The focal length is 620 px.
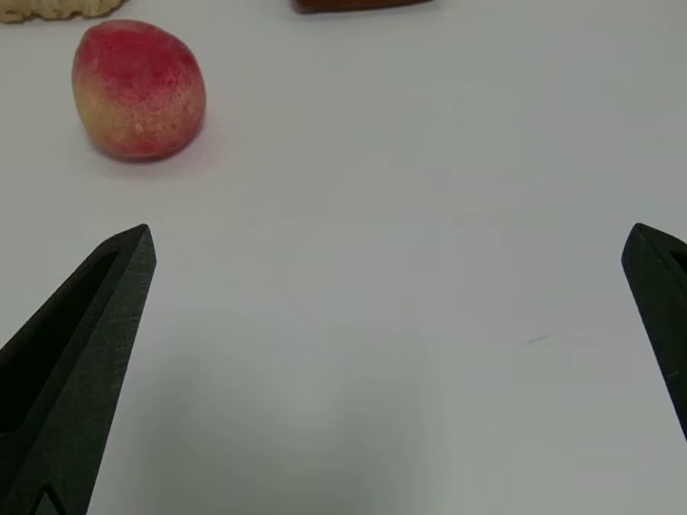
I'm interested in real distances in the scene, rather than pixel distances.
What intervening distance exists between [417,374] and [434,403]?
1.6 cm

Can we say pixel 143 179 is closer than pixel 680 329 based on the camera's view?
No

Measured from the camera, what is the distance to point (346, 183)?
0.37m

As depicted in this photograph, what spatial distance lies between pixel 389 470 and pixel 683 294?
0.671 ft

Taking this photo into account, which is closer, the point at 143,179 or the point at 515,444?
the point at 515,444

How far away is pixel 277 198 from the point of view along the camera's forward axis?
364mm

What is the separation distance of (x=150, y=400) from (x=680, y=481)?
0.25 meters

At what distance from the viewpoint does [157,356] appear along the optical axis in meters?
0.31

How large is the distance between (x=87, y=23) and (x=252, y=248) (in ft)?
0.79

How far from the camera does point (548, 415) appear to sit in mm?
292

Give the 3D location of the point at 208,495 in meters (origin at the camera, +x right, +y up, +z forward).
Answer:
(-0.060, -0.106, 0.271)

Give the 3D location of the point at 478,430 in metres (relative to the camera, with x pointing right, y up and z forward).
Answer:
(0.063, -0.081, 0.288)

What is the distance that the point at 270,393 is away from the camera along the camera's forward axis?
0.976 ft

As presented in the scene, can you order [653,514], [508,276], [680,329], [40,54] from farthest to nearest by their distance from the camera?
[40,54] → [508,276] → [653,514] → [680,329]

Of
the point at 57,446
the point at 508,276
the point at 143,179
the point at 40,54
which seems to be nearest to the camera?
the point at 57,446

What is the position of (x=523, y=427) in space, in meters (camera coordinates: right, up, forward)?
(0.084, -0.080, 0.289)

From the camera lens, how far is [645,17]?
0.46 meters

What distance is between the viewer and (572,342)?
1.028 ft

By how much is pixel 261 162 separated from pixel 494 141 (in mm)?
146

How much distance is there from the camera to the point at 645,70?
42.8 centimetres

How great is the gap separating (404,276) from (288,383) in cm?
8.6

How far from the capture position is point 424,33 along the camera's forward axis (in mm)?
448
